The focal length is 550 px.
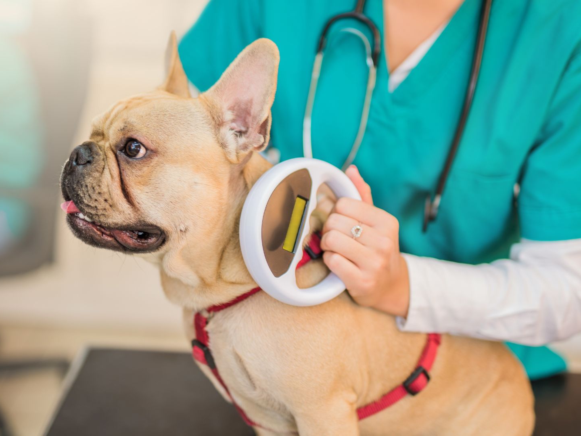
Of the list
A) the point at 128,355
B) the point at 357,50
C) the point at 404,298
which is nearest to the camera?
the point at 404,298

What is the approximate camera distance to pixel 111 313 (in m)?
2.37

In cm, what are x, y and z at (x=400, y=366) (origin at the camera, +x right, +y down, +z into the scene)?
(15, 20, 76)

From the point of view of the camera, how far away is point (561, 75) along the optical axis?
2.59 ft

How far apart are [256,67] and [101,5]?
1767 millimetres

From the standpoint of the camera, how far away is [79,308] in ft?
7.80

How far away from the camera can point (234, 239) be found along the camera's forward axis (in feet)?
2.27

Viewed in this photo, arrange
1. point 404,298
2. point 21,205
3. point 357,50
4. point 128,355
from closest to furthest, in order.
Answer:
point 404,298, point 357,50, point 128,355, point 21,205

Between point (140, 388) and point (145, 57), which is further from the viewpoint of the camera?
point (145, 57)

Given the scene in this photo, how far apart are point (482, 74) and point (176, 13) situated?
1.58 m

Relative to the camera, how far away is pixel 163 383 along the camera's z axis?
104 cm

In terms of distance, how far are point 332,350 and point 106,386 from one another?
1.80 ft

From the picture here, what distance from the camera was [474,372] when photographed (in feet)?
2.65

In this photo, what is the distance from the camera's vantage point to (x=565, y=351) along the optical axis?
92.3 inches

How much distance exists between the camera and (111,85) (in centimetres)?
214

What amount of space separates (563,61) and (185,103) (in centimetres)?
53

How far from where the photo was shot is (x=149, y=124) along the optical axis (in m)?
0.65

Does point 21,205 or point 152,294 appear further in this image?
point 152,294

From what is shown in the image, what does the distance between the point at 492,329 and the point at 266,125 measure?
43cm

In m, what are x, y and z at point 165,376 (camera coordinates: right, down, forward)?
(-0.25, 0.31, 1.07)

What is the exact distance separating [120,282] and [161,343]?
0.32m

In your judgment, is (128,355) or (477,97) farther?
(128,355)

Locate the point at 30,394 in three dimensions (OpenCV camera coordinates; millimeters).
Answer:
(-948, 645, 1966)
